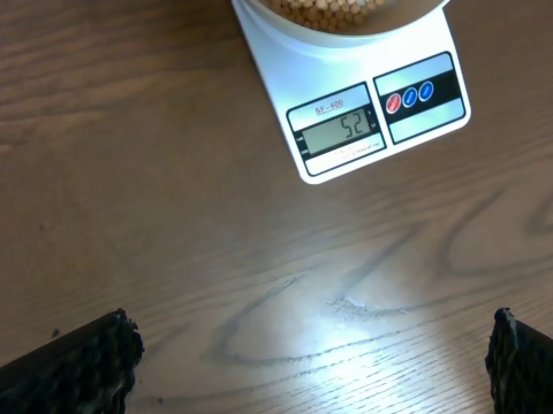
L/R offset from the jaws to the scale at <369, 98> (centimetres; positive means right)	+4.0
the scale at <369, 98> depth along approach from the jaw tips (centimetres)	22.9
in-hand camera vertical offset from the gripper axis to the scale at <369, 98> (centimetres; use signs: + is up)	+2.0
